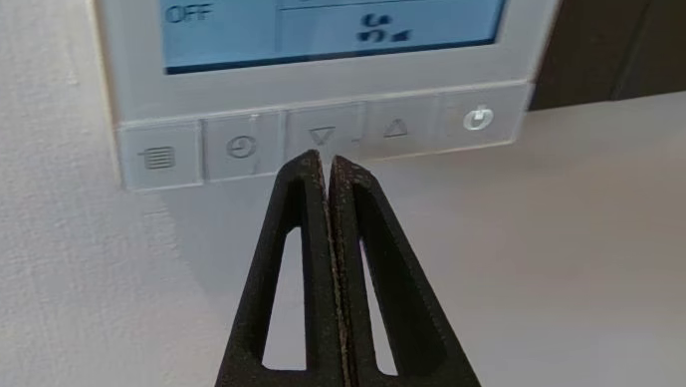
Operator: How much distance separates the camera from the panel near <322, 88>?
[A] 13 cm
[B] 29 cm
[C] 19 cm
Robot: [A]
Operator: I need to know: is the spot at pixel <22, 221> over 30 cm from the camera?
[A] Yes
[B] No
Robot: [B]
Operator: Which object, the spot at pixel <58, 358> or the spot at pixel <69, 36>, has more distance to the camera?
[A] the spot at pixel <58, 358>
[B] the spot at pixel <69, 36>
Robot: [A]
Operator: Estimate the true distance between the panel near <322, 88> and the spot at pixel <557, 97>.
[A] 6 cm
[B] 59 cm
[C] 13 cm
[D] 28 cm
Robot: [A]
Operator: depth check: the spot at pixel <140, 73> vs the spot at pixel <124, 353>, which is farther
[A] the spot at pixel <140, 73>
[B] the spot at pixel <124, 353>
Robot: [B]
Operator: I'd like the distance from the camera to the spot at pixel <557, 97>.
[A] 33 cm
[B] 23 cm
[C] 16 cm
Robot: [C]
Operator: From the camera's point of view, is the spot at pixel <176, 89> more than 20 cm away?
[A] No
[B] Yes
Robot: [A]
